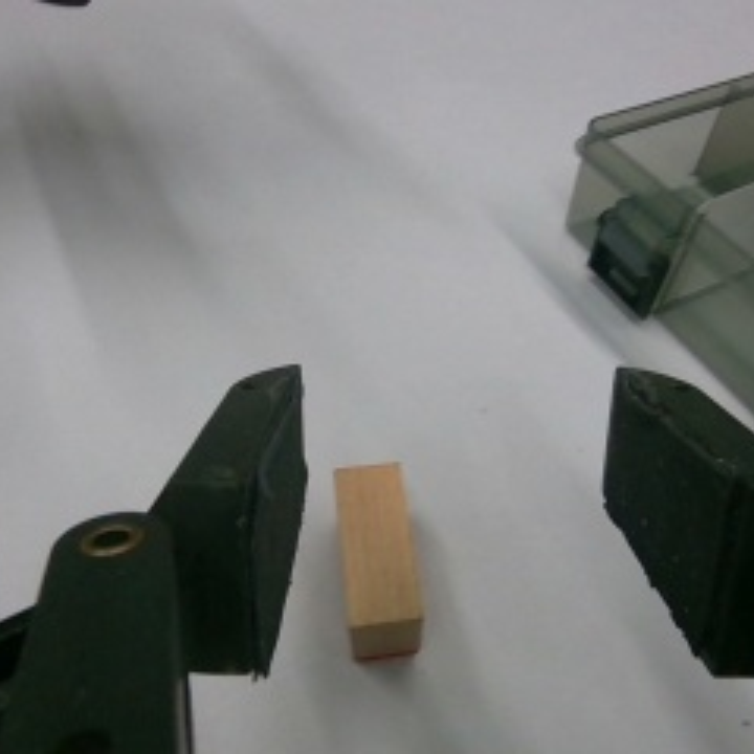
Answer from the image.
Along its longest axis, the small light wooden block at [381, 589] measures 0.041 metres.
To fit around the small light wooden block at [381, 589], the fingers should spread 0.014 metres.
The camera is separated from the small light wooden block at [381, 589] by 0.134 metres.
